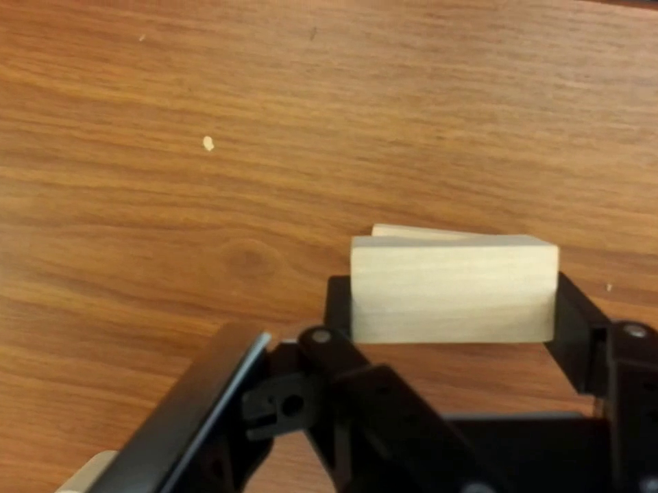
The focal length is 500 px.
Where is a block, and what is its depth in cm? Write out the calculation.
Pixel: (454, 294)
Edge pixels: (350, 284), (557, 284)
Apparent size = 557 - 350 = 207 px
True size ≈ 6.1 cm
Distance from the camera = focal length · true size / apparent size = 500 · 6.1 / 207 = 14.7 cm
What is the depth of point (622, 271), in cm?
19.5
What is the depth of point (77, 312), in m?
0.22
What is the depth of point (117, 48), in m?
0.20
